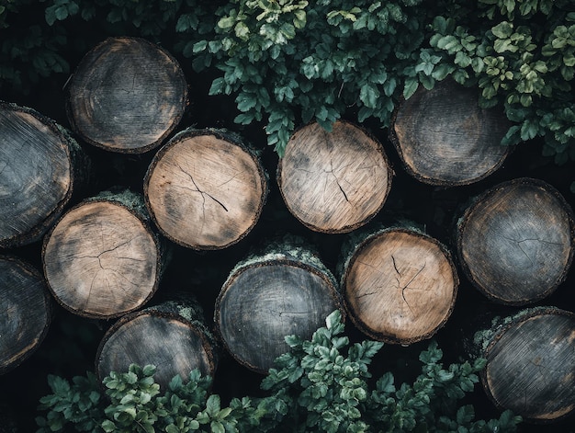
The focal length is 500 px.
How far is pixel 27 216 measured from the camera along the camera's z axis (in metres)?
2.53

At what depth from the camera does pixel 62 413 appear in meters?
2.67

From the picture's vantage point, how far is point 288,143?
2527mm

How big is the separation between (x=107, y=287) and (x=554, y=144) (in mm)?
2368

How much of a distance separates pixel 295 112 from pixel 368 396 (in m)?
1.57

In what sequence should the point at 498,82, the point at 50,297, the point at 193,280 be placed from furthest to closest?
the point at 193,280, the point at 50,297, the point at 498,82

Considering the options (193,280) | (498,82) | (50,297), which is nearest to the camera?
(498,82)

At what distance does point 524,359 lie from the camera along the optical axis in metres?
2.62

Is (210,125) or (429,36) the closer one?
(429,36)

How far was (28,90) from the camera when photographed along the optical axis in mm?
2883

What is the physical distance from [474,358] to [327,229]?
1.12 meters

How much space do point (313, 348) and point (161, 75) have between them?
1580 mm

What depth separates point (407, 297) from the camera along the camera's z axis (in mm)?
2578

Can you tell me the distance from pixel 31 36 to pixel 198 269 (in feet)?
5.38

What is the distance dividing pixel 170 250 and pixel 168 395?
30.9 inches

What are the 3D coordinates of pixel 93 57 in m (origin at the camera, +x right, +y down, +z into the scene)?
(-1.01, -0.82, 2.59)

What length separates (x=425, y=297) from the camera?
258 centimetres

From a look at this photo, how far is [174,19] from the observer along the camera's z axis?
2.79 metres

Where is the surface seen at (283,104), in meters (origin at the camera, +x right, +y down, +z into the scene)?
(-0.02, -0.55, 2.48)

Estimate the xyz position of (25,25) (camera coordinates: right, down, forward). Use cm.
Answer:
(-145, -106, 277)

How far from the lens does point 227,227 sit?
8.34 feet

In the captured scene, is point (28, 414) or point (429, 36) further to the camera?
point (28, 414)
